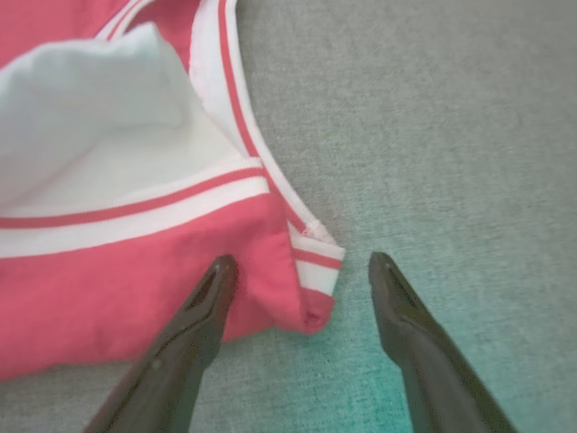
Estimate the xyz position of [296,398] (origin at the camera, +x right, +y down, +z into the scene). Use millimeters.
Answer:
(3, 59, 104)

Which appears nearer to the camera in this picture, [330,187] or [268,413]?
[268,413]

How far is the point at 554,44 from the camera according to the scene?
6.77 inches

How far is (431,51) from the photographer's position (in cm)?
16.1

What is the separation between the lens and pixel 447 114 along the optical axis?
14.7 cm

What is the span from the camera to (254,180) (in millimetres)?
110

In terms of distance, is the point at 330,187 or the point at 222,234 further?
the point at 330,187

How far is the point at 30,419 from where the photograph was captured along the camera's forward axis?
0.098 metres

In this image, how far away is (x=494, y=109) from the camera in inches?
5.91

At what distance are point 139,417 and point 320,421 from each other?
6.5cm

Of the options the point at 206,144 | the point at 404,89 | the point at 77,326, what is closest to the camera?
the point at 77,326

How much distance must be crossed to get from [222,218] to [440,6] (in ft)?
0.536

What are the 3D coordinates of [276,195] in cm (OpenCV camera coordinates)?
(-0.4, -0.7, 12.0)

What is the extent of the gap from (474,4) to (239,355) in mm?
209

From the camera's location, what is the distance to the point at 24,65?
0.297 ft

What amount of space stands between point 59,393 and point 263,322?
0.067 m

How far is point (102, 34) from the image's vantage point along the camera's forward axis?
0.142m

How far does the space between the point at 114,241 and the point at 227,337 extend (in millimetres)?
48

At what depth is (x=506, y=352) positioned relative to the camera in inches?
4.41

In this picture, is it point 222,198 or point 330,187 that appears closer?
point 222,198

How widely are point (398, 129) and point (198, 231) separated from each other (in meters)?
0.093

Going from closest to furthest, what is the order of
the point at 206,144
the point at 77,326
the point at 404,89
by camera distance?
the point at 77,326 < the point at 206,144 < the point at 404,89

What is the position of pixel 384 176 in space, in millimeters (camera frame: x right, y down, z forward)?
(38, -16, 133)
